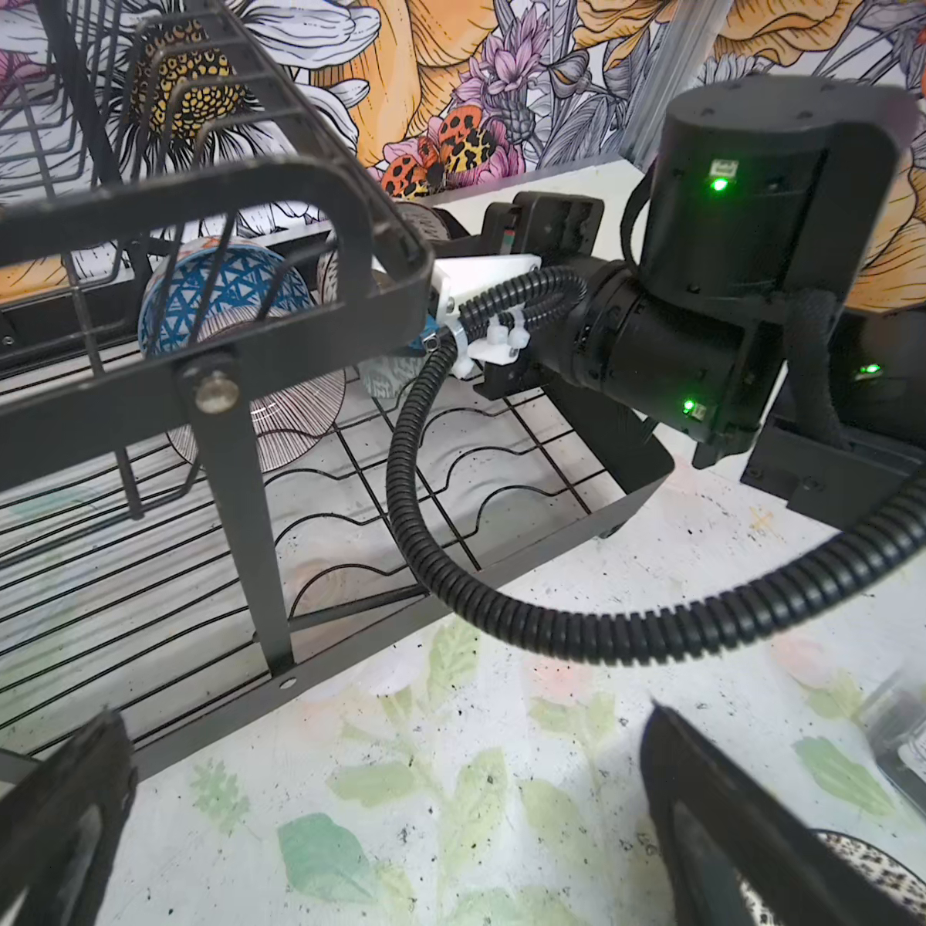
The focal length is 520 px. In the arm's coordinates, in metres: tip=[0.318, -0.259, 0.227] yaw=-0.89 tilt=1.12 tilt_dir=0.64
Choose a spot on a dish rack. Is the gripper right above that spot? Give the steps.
Dish rack: pixel (90, 573)
Where the gripper would land: (351, 828)
Error right in the image ≈ -0.161 m
Error up in the image ≈ 0.120 m
Image right, in the arm's axes = (cos(yaw), sin(yaw)) = (cos(-0.89), sin(-0.89)) = (0.629, -0.777)
Image up, in the arm's axes = (-sin(yaw), cos(yaw)) = (0.777, 0.629)
Move = error right · image right + error up · image up = -0.161 · (0.629, -0.777) + 0.120 · (0.777, 0.629) = (-0.008, 0.201) m
New position = tip + move = (0.318, -0.259) + (-0.008, 0.201) = (0.310, -0.058) m
Distance to move = √((-0.008)² + 0.201²) = 0.201 m
Lined up (within 0.02 m)? 0.201 ≥ 0.02, so no
